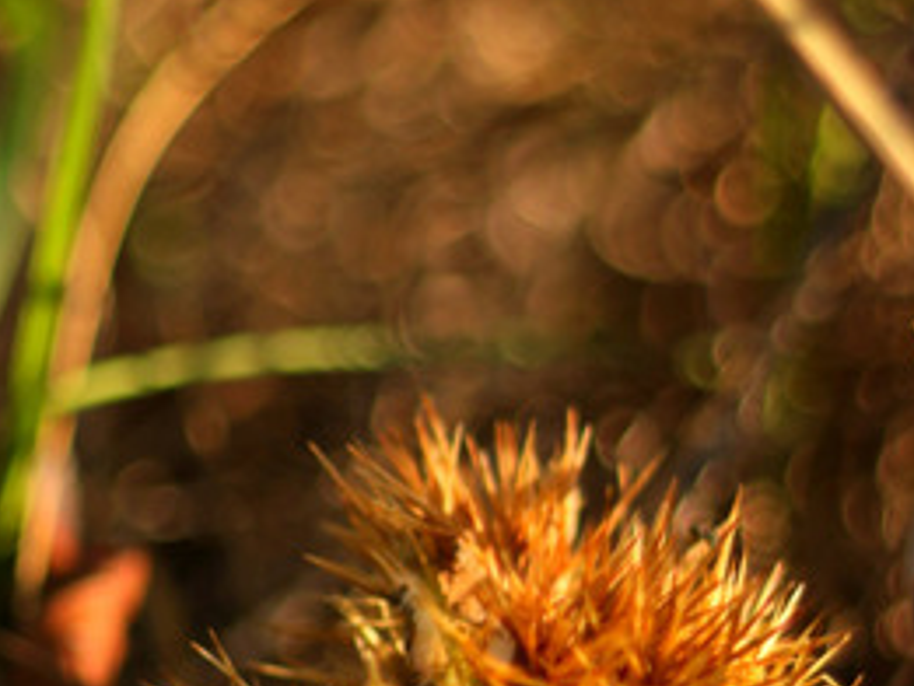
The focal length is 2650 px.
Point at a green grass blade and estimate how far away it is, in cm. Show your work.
Position in the image: (285, 358)
Edges: (50, 386), (565, 341)
Size in the image = √((565 − 50)² + (386 − 341)²) = 517 px
True size ≈ 5.7 cm
Distance = focal length × true size / size in the image = 2650 × 5.7 / 517 = 29.2 cm
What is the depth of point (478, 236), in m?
0.345
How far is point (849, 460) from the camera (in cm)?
30.7
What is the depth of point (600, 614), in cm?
21.1
